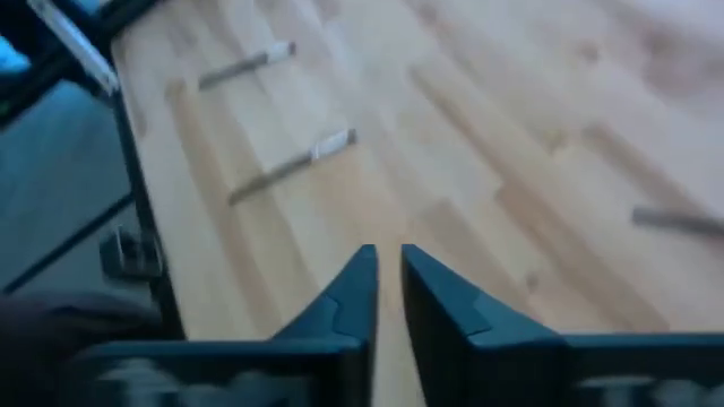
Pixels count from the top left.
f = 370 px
Of the surface at (448, 24) and the surface at (35, 266), the camera is closer to the surface at (448, 24).
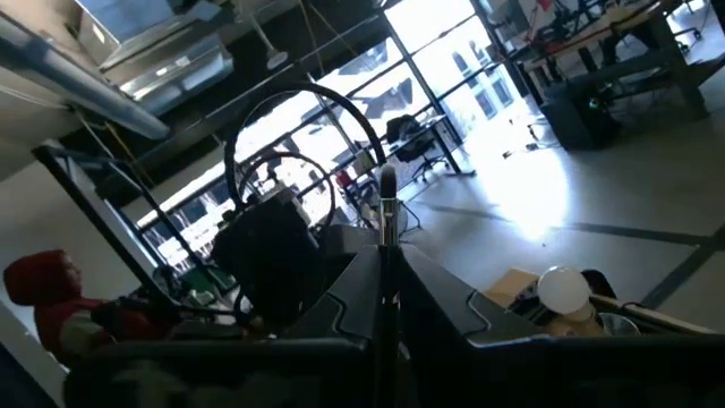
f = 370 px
Of the surface at (363, 91) and the surface at (482, 238), the camera is closer to the surface at (482, 238).
